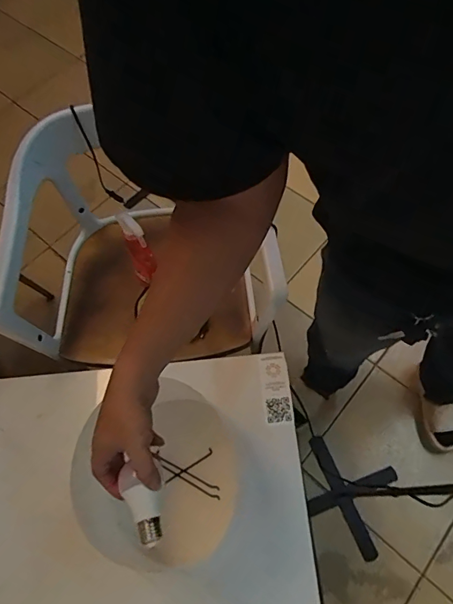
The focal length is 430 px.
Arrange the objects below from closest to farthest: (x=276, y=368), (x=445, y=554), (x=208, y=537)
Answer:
1. (x=208, y=537)
2. (x=276, y=368)
3. (x=445, y=554)

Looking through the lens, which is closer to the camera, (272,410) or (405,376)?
(272,410)

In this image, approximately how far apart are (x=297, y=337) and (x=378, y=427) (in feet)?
1.269

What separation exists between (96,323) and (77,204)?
29.4 centimetres

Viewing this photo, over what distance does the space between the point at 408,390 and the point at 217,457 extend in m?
0.785

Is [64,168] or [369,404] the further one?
[369,404]

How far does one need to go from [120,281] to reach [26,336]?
0.283m

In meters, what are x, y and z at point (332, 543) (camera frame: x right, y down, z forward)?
(0.302, 0.686, 1.221)

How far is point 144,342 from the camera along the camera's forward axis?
1.495 ft

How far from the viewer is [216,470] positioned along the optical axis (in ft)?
2.848

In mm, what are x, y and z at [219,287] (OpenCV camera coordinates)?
(-8, -16, 469)

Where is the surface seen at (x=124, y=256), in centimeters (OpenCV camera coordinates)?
(-26.9, -12.1, 112.4)

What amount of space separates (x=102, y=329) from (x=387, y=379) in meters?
0.921

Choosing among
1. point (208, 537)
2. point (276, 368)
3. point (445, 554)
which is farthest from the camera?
point (445, 554)

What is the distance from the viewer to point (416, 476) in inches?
50.49

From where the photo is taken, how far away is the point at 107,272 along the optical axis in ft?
3.592

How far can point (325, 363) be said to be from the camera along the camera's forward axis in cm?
135.7

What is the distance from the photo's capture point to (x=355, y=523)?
1.246 m

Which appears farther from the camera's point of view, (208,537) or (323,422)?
(323,422)

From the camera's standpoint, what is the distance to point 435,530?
1.239 meters

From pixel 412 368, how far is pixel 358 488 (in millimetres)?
402

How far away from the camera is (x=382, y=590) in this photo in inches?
46.71

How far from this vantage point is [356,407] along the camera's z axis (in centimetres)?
138.0
